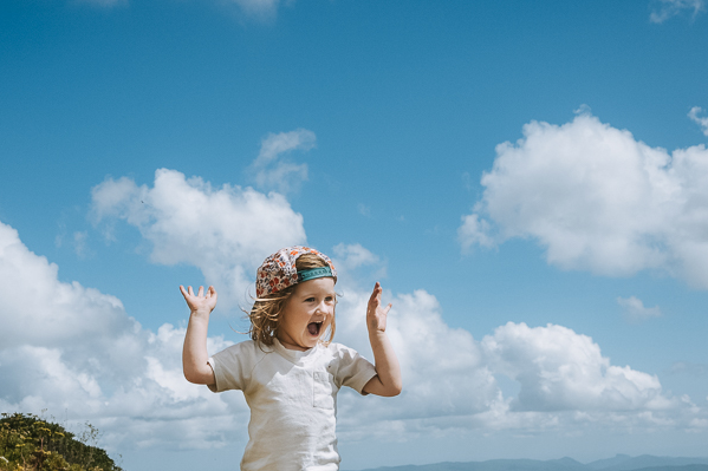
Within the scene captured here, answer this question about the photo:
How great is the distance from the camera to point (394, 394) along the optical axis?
11.8ft

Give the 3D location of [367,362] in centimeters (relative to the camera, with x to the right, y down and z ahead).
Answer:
(7, 73, 373)

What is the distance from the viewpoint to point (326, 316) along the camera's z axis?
3.69m

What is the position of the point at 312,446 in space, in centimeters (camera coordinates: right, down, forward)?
(-21, 109, 333)

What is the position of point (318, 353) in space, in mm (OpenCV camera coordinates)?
(-193, 671, 3682)

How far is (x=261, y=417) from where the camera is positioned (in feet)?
11.1

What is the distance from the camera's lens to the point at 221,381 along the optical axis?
136 inches

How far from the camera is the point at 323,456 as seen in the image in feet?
11.1

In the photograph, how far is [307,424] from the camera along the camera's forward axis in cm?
337

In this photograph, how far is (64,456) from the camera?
11.6 m

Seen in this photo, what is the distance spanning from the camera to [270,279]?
12.1 feet

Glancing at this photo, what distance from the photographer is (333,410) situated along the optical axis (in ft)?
11.7
